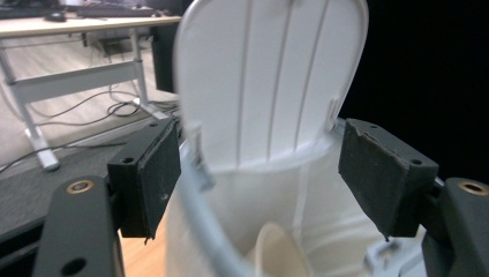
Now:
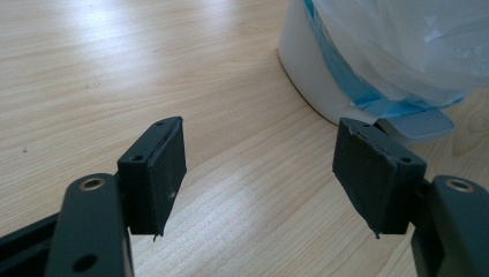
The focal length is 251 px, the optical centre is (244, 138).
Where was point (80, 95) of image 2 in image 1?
out of view
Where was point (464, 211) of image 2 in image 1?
on the gripper
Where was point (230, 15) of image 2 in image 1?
[158, 248]
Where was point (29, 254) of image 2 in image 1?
on the gripper
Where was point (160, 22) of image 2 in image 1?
out of view
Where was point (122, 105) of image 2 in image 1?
out of view
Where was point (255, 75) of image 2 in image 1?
out of view
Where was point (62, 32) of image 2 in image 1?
out of view
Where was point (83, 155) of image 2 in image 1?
out of view
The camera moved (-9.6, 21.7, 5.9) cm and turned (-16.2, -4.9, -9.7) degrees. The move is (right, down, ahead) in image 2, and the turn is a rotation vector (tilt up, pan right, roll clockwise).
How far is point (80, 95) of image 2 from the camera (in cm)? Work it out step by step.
Same point in image 1: out of view, so can't triangulate
Depth by eye ~ 23.2 cm
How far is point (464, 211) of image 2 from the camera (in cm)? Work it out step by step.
Same point in image 1: it moves with the camera, so can't triangulate
Depth by eye ~ 5.8 cm
